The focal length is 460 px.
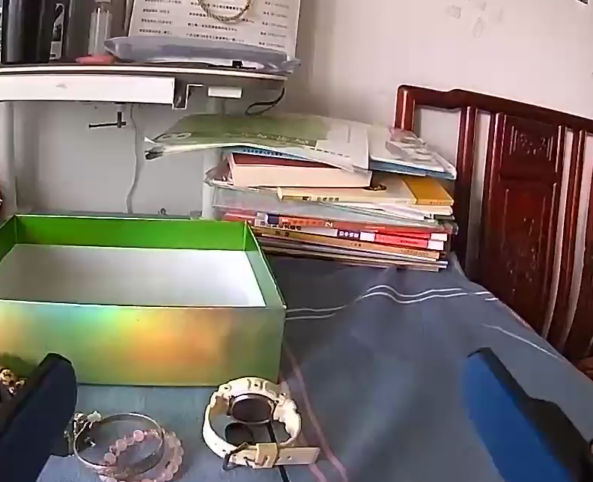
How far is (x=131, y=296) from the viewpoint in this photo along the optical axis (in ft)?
1.531

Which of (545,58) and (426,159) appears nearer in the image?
(426,159)

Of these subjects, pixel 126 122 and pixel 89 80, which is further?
pixel 126 122

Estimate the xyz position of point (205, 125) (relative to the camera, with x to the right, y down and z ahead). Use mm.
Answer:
(-118, -151, 582)

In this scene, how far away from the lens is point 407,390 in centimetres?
37.0

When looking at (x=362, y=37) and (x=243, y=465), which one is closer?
(x=243, y=465)

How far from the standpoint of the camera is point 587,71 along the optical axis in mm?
881

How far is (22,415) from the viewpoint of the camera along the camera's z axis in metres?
0.076

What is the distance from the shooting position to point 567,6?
81.8cm

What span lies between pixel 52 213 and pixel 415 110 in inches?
27.05

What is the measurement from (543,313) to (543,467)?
1080 mm

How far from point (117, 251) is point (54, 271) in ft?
0.261

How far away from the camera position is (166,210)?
79.2 centimetres

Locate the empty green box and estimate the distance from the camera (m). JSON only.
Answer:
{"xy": [111, 336], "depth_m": 0.312}

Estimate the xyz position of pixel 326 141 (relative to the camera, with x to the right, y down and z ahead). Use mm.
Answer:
(37, -120, 548)

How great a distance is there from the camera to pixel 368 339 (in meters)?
0.440

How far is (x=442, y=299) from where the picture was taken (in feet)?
1.773

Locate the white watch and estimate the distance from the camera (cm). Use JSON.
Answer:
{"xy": [251, 412], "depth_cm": 30.9}

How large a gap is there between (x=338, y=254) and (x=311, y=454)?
1.139 feet
